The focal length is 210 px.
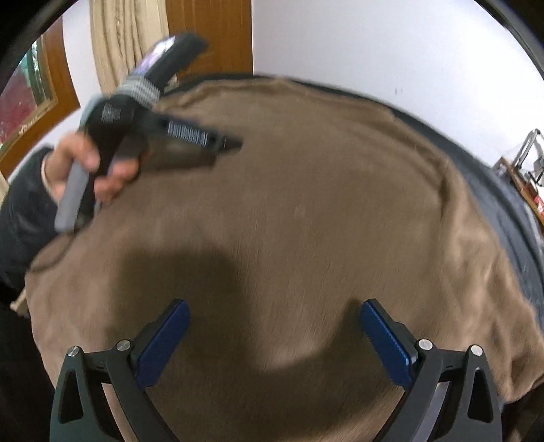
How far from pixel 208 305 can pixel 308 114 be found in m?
0.267

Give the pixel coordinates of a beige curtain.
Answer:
[119,51]

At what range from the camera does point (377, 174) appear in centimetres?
18.5

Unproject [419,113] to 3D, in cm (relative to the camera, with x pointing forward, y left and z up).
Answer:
(102.0, -100.7, 87.3)

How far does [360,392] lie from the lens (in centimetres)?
8.9

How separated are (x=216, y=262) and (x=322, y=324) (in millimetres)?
80

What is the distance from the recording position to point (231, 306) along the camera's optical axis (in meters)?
0.122

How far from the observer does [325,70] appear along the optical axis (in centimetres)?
118.2

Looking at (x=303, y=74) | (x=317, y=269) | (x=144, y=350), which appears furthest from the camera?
(x=303, y=74)

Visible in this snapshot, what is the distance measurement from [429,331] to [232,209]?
173 mm

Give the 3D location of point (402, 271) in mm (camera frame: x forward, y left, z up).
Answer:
(131, -91, -25)

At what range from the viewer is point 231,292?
0.127 meters

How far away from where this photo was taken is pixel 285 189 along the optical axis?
17.3cm

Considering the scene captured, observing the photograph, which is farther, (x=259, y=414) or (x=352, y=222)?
(x=352, y=222)

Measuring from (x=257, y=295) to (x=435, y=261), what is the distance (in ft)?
0.460

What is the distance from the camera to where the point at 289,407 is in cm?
8.8

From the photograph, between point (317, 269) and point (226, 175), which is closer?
point (317, 269)

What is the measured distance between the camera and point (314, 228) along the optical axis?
5.96 inches

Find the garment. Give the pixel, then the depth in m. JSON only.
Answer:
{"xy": [306, 204], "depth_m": 0.164}
